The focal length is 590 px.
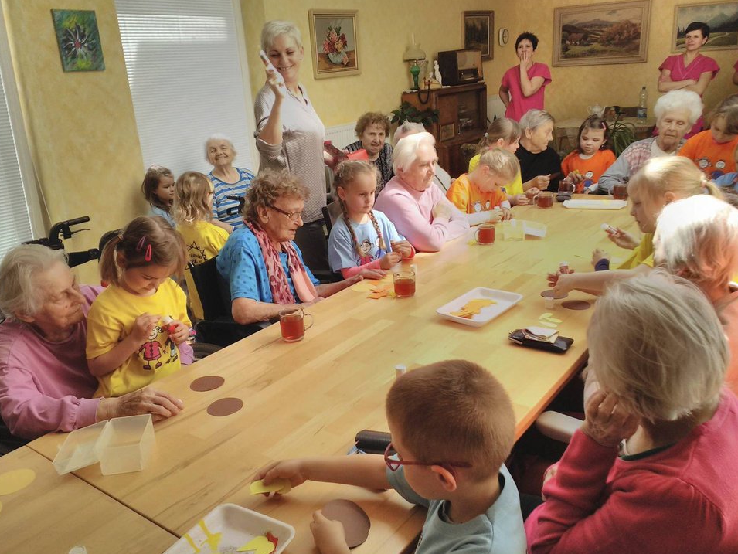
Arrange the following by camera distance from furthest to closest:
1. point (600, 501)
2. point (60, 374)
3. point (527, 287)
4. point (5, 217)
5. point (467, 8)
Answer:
point (467, 8) > point (5, 217) > point (527, 287) > point (60, 374) > point (600, 501)

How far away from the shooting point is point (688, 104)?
414 centimetres

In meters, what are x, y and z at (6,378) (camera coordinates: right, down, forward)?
(-0.99, 0.28, 1.61)

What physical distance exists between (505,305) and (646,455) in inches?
44.3

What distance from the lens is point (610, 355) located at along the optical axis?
1.06m

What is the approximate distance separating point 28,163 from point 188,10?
1.78 metres

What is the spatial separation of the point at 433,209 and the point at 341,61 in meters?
2.91

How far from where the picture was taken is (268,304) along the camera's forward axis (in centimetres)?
240

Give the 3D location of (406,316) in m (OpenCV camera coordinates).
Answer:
(0.14, 0.14, 2.15)

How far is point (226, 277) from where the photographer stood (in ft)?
8.24

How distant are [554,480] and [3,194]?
3883 mm

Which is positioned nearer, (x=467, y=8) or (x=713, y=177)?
(x=713, y=177)

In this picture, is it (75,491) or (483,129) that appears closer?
(75,491)

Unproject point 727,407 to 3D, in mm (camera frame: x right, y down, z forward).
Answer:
(654, 238, 1064)

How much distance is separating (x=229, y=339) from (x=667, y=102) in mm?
3568

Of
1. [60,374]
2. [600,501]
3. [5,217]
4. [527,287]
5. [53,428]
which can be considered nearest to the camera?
[600,501]

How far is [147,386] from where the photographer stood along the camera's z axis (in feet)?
5.46

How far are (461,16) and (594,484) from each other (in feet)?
24.1

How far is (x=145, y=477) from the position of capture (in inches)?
53.0

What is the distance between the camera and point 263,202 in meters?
2.48

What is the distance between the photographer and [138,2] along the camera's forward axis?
14.2 feet

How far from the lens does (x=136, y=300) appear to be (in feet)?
6.36

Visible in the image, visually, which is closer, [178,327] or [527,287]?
[178,327]
